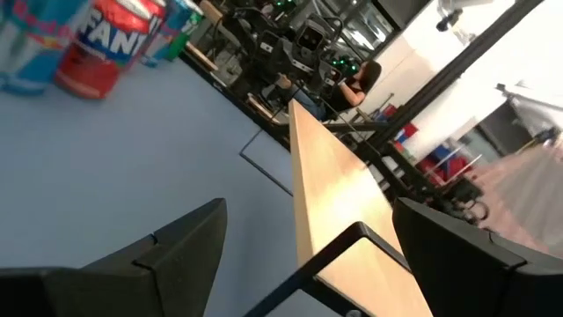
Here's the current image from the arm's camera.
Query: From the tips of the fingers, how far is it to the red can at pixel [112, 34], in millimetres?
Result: 321
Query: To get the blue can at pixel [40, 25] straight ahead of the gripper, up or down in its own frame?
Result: up
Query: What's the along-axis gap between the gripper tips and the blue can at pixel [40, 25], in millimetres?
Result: 176
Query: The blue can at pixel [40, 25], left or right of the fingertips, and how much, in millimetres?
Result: 226 to the left
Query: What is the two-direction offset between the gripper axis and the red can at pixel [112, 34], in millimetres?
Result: 199 to the left; 80 up
